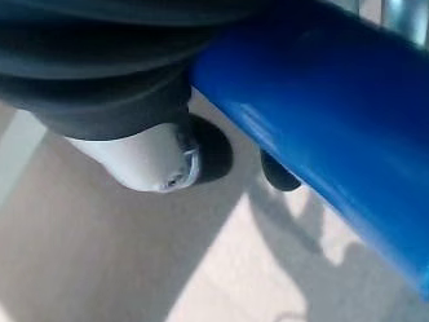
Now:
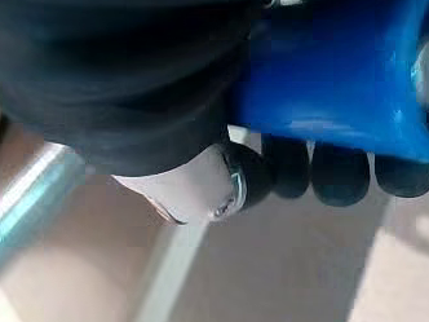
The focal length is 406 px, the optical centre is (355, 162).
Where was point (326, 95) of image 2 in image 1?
moved
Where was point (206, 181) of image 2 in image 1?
on the gripper
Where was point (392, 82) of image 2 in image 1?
moved
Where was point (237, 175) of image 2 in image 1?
on the gripper
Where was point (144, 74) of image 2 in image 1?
on the gripper
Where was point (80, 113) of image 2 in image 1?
on the gripper
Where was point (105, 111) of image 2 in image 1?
on the gripper
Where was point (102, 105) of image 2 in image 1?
on the gripper
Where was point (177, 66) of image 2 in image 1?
on the gripper
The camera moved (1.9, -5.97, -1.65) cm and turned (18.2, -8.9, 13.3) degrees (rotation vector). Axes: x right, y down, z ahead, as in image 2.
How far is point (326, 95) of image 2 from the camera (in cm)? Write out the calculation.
Same point in image 1: it moved, so can't triangulate
Depth ≈ 7.9 cm
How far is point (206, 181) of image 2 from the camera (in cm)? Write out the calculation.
Same point in image 1: it moves with the camera, so can't triangulate
Depth ≈ 9.0 cm
